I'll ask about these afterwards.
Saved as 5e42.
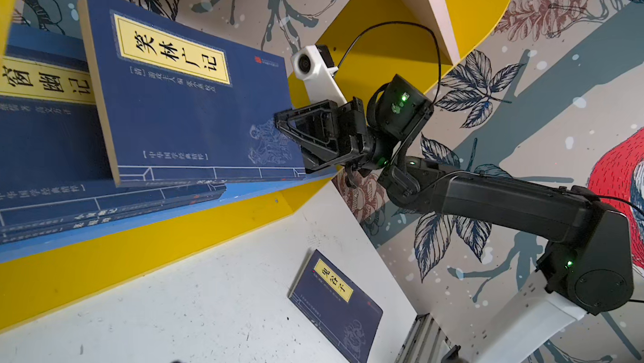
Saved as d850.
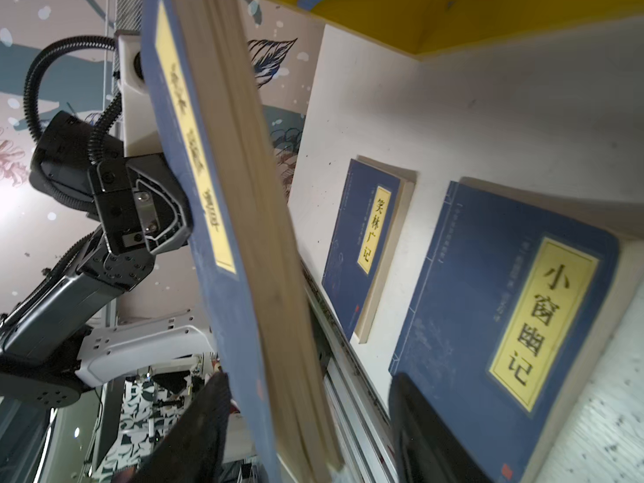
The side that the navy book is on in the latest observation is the right.
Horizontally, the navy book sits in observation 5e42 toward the left.
